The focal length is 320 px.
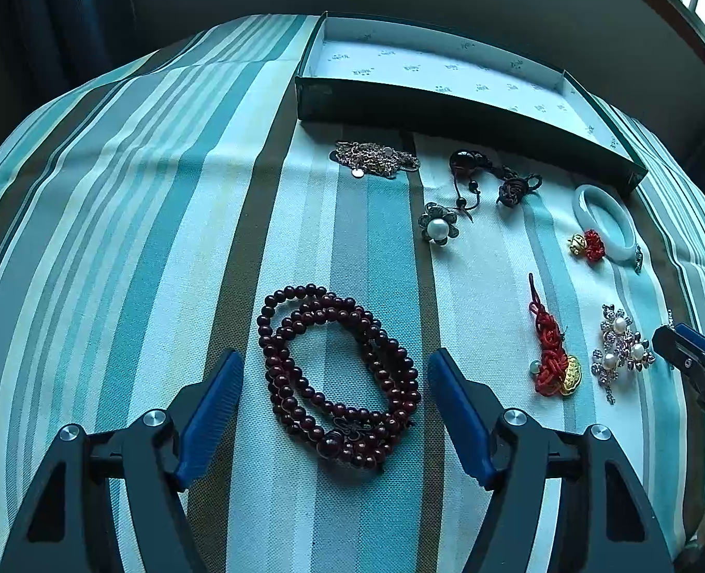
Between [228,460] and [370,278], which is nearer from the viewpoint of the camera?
[228,460]

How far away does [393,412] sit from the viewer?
0.115 metres

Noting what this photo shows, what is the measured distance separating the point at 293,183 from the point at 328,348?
0.312 ft

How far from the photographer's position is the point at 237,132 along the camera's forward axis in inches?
7.43

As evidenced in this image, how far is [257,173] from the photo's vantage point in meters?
0.170

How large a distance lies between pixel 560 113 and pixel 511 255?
0.870 ft

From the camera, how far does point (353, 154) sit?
179 millimetres

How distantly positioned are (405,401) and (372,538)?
5.8 centimetres

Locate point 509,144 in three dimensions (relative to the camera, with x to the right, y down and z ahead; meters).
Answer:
(0.121, -0.106, 0.204)

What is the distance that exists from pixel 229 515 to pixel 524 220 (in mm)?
216

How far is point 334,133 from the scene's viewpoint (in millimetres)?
195

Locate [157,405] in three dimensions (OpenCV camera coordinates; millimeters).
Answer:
(-80, 51, 107)

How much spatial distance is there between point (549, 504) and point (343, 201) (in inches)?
7.41

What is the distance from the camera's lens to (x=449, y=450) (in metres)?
0.112

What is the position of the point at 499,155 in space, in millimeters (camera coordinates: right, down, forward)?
(111, -96, 206)

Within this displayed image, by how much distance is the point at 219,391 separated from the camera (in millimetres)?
91

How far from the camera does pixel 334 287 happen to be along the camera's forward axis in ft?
0.467

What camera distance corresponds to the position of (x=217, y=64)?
0.797ft

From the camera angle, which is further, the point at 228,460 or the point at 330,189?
the point at 330,189

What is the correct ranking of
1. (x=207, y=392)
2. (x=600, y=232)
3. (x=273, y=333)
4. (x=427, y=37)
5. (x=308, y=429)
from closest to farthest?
1. (x=207, y=392)
2. (x=308, y=429)
3. (x=273, y=333)
4. (x=600, y=232)
5. (x=427, y=37)

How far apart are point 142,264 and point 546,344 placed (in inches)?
8.03

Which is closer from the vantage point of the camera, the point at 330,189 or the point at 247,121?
the point at 330,189

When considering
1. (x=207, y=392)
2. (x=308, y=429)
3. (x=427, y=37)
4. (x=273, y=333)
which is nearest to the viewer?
(x=207, y=392)
